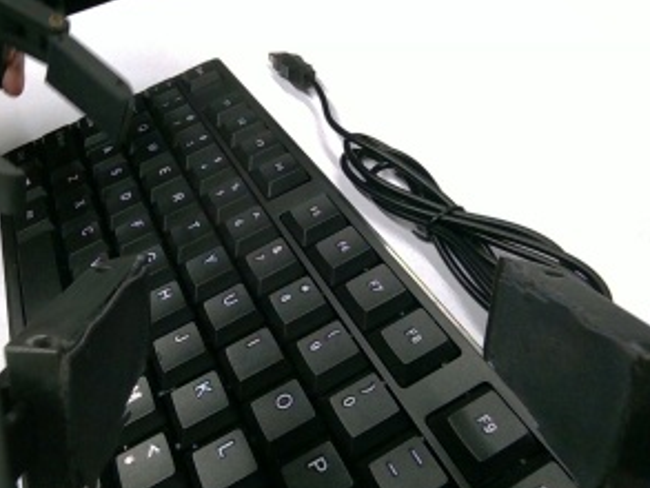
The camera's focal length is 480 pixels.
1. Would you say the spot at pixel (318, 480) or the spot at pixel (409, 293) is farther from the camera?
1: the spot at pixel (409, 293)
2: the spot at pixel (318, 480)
1
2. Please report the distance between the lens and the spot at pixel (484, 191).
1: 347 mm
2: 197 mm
2
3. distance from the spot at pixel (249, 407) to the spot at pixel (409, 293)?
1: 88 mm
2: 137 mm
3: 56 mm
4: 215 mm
3
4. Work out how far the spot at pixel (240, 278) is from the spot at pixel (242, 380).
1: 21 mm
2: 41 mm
2
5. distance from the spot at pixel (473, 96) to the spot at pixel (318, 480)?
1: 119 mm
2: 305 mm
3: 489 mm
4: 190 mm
4
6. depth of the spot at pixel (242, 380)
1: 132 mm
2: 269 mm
1
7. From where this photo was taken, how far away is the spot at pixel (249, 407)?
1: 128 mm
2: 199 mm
1
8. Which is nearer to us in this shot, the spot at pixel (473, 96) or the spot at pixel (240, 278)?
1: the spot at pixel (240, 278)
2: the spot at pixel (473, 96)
1
